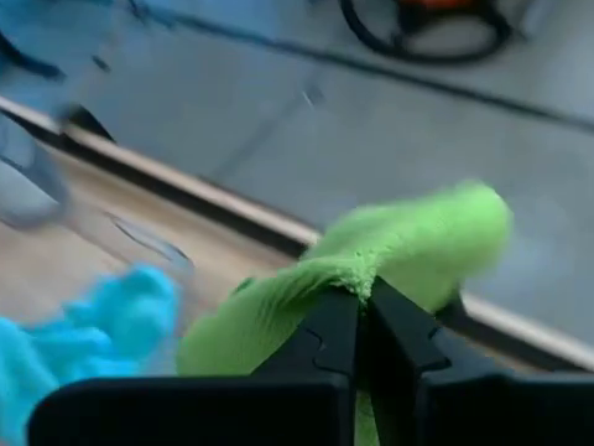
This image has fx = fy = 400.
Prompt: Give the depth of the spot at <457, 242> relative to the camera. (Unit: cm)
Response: 11.9 cm.

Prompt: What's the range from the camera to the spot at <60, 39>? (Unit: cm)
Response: 252.2 cm.

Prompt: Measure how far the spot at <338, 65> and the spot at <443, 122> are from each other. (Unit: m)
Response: 0.630 m.

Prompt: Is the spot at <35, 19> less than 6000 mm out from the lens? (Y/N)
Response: Y.

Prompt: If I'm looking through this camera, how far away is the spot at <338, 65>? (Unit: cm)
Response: 198.8 cm.

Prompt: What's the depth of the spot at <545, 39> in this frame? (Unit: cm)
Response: 186.6 cm.

